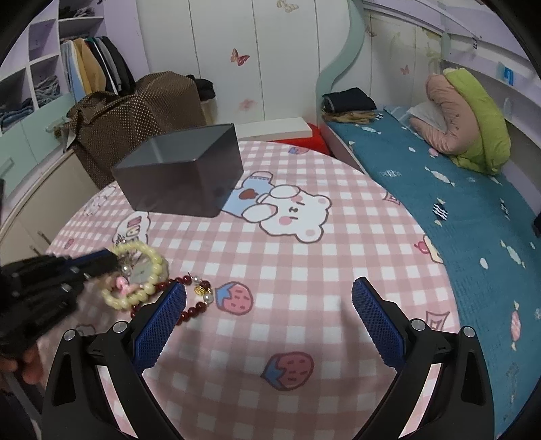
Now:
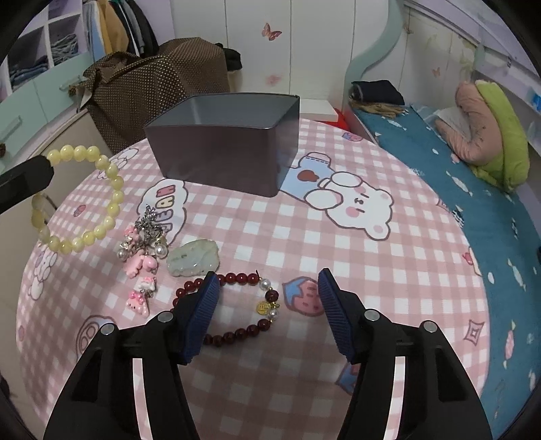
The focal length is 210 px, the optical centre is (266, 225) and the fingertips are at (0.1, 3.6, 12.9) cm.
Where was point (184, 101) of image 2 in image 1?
[146, 142]
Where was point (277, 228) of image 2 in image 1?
[215, 243]
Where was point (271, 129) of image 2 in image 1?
[197, 160]
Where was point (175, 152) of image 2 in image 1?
[140, 188]
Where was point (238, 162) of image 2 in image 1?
[182, 191]
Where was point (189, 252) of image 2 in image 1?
[145, 268]
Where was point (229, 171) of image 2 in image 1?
[179, 199]
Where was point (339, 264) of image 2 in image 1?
[266, 269]
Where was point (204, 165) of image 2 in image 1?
[162, 197]
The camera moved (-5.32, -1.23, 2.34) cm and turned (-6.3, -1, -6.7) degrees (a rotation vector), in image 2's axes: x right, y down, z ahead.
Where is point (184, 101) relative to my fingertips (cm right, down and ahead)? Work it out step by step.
In image 1: (146, 142)
Lens distortion: too large to triangulate
Depth ≈ 22.0 cm
Right of the camera ≈ -10.5 cm
Down from the camera ≈ -15.8 cm
From the fingertips = (right, down, depth) - fingertips = (-10.5, -15.8, 22.0) - (0.1, 3.6, 12.9) = (-10.6, -19.4, 9.1) cm
Between the fingers? no
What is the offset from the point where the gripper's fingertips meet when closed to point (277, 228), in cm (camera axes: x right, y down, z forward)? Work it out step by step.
In image 1: (215, 243)
Lens distortion: small
With the camera's turn undone = (215, 243) rotated by (6.3, 1, 6.7) degrees = (219, 214)
Disparity in x = 219 - 277 = -58 px
Pixels from centre = 219 - 266 = -47 px
Depth = (focal length · move right - pixels from centre · move ahead) / disparity = (210 · (-5.32) - (-47) · 2.34) / (-58) = (-1117.2 - (-109.98)) / (-58) = -1007.22 / (-58) = 17.4 cm
Right of the camera = (x - centre x) · depth / focal length = (277 - 266) · 17.4 / 210 = 0.9 cm
Down from the camera = (y - centre y) · depth / focal length = (228 - 225) · 17.4 / 210 = 0.2 cm
From the fingertips = (right, down, depth) - fingertips = (0.9, 0.2, 17.4) - (0.1, 3.6, 12.9) = (0.8, -3.4, 4.5) cm
Between the fingers? no
